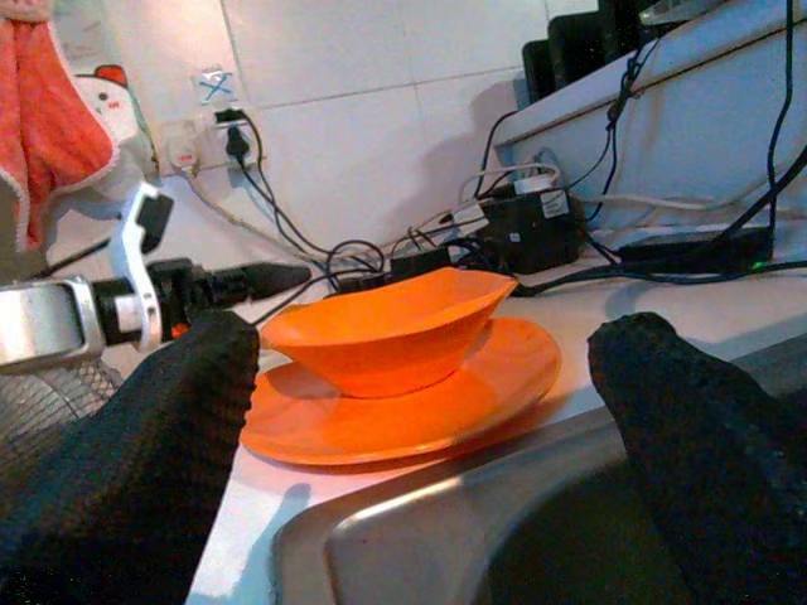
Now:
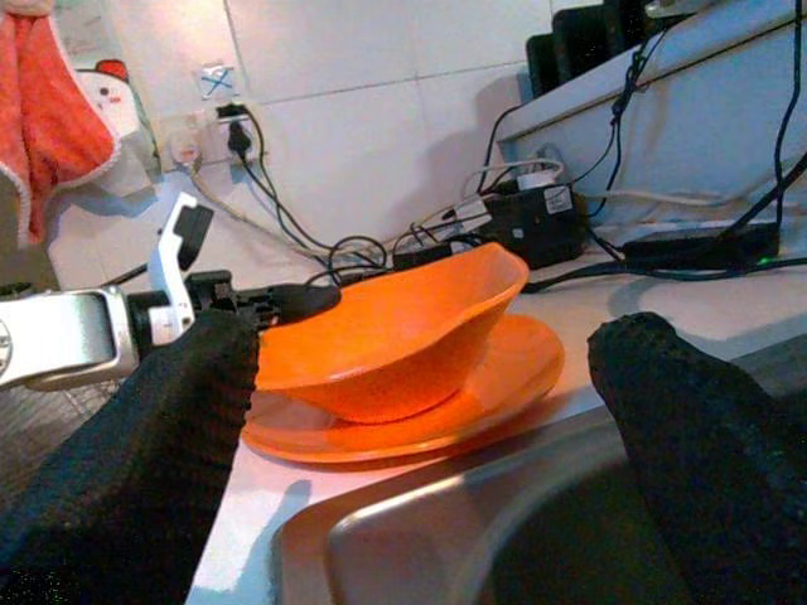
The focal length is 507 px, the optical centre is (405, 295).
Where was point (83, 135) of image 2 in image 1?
[82, 140]
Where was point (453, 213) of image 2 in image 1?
[450, 218]
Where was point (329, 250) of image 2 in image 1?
[327, 254]
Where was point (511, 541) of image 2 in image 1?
[509, 542]
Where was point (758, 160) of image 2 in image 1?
[753, 165]
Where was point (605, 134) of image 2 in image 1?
[601, 139]
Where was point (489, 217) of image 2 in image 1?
[486, 221]
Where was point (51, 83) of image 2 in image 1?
[49, 89]
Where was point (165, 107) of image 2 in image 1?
[164, 112]
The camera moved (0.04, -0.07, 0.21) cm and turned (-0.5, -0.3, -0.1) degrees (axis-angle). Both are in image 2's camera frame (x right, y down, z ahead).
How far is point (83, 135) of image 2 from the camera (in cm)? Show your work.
Same point in image 1: (82, 140)
Lens distortion: small
Corrected for the turn = (82, 140) rotated by (0.5, 0.3, 0.1) degrees = (85, 135)
Shift in x = 85 − 83 = 2 px, too small to triangulate
Estimated depth ≈ 64.6 cm
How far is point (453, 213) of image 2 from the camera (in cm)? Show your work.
Same point in image 1: (450, 218)
Lens distortion: small
Corrected for the turn = (450, 218) rotated by (0.5, 0.3, 0.1) degrees = (453, 214)
Shift in y = 214 − 213 = 1 px, too small to triangulate
Estimated depth ≈ 76.5 cm
